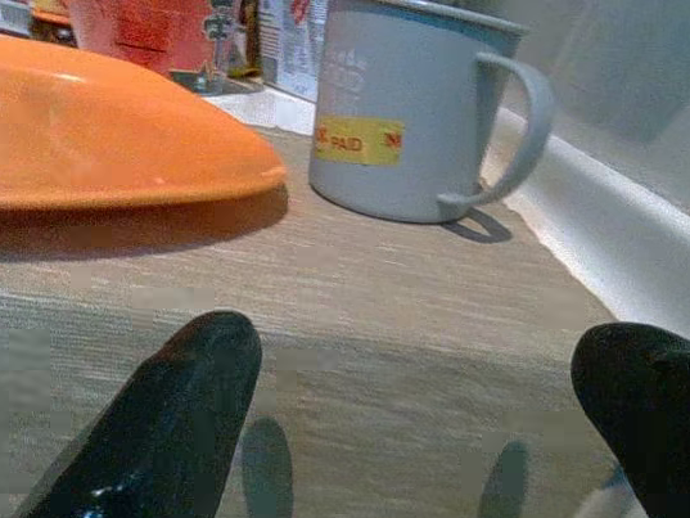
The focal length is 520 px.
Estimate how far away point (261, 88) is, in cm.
43.1
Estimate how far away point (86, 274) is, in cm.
12.8
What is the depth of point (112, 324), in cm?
12.4
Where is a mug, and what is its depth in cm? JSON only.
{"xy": [414, 71], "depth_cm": 17.8}
